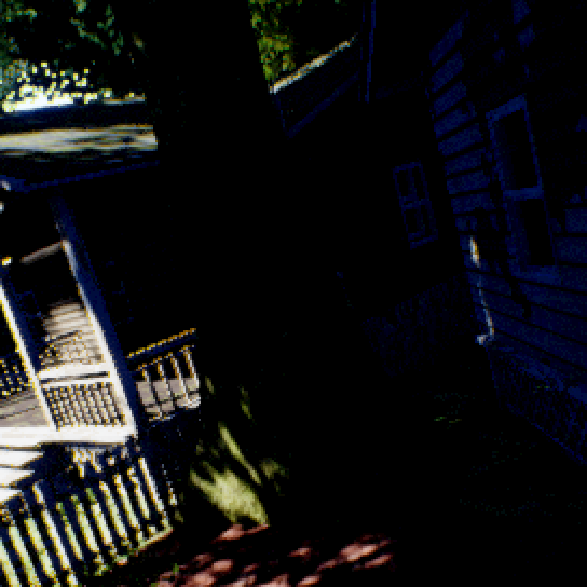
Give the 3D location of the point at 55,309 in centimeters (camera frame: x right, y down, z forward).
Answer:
(-715, 60, 2031)

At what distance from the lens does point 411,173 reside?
22.3 m

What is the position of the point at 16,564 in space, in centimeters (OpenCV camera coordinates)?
(-293, 286, 674)

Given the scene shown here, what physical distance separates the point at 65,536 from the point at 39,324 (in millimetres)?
23462

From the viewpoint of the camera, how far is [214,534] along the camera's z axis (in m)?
7.69

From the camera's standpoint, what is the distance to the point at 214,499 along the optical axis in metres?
7.81

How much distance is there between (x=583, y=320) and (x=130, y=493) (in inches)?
204

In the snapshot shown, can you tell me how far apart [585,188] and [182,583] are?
510 cm

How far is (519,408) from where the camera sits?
8855 mm

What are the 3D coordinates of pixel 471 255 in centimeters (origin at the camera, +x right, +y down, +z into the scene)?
(215, -38, 880)

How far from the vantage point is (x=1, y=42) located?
5083 cm

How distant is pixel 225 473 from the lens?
302 inches

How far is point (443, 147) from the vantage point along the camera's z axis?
8861mm

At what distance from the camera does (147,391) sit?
12585 millimetres

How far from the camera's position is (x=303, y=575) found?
619 cm
